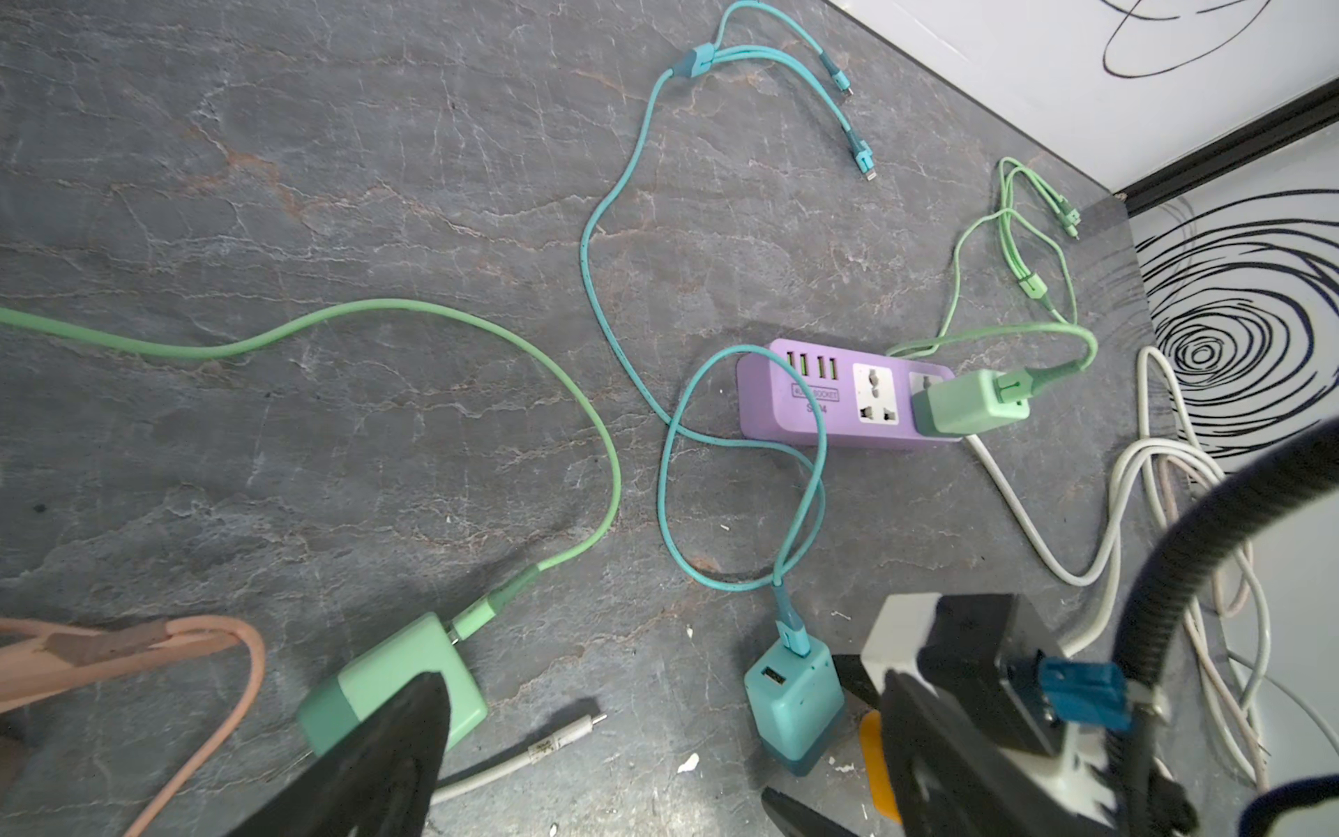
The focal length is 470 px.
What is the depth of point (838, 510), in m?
0.29
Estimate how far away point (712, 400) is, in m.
0.27
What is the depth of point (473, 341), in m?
0.21
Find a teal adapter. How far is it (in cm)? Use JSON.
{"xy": [797, 702], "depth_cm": 21.1}
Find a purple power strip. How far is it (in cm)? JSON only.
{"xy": [862, 385], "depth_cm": 27.9}
